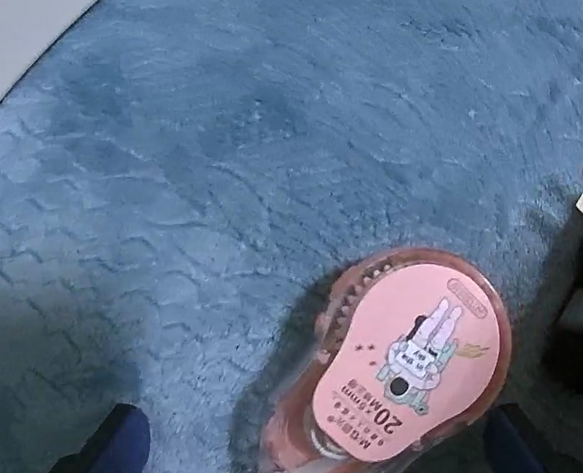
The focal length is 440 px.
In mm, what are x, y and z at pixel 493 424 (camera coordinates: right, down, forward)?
(47, 43, 90)

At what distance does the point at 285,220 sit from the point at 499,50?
78mm

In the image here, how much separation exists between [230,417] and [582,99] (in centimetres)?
13.1

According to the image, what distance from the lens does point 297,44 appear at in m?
0.106

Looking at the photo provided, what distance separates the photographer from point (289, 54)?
0.346 feet

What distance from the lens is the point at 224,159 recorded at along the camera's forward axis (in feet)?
0.332

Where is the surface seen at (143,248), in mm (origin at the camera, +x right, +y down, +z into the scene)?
(-34, 2, 98)

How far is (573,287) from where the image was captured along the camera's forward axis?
99 mm

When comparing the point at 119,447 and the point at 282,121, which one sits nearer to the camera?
the point at 119,447

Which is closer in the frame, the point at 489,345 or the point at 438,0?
the point at 489,345

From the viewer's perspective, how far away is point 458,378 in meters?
0.086

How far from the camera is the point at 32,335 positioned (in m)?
0.094

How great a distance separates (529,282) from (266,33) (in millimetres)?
92

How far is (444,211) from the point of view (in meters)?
0.101

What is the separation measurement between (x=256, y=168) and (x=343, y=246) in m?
0.027

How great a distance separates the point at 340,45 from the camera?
0.106m

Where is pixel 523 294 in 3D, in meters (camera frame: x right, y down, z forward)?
(0.057, 0.013, 0.099)

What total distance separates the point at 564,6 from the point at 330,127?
96 millimetres

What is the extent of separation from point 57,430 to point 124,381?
24 mm

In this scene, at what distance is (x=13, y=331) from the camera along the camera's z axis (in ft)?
0.309
